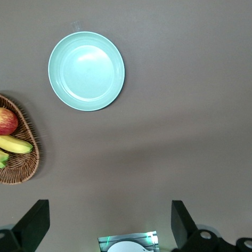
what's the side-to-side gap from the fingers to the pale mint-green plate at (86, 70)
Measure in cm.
Probably 9 centimeters left.

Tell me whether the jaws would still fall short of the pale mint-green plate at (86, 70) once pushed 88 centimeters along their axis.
No.

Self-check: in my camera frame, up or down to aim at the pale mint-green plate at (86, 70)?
It has to go up to point at the pale mint-green plate at (86, 70).

